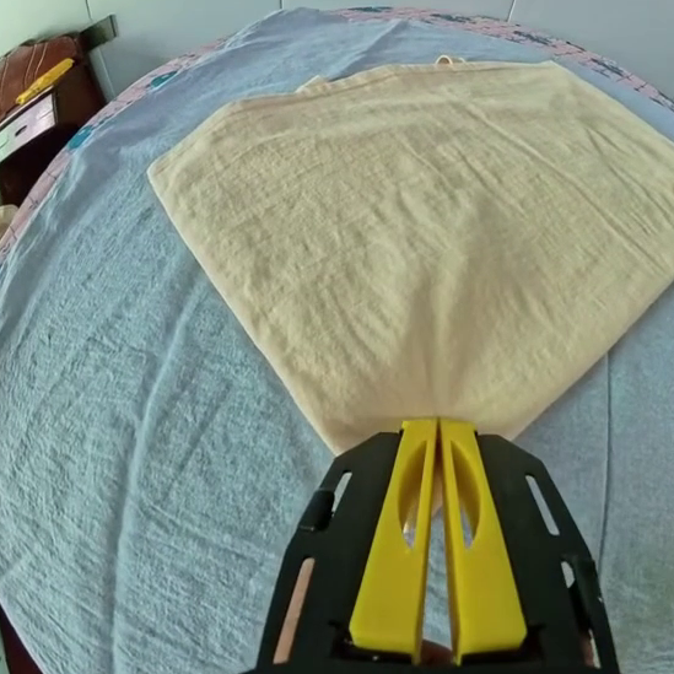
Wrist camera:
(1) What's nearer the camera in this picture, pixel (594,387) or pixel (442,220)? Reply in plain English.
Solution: The closer one is pixel (594,387).
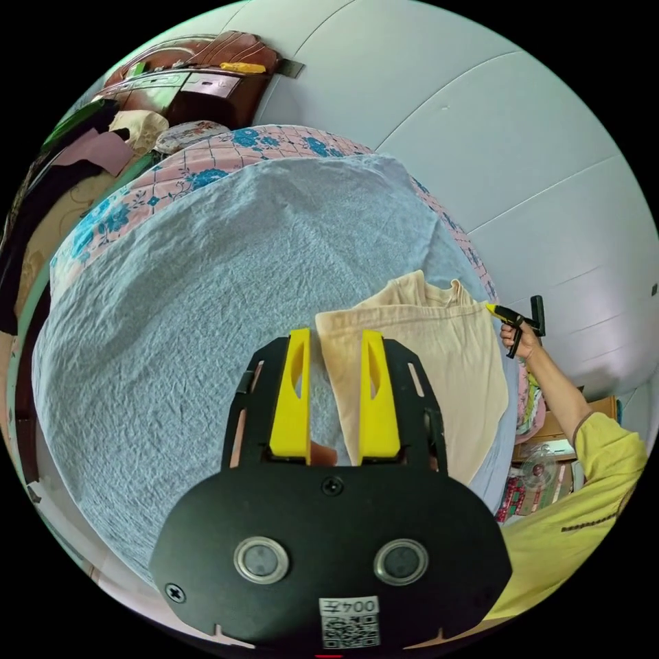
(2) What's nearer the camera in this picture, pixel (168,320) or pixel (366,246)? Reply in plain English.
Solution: The closer one is pixel (168,320).
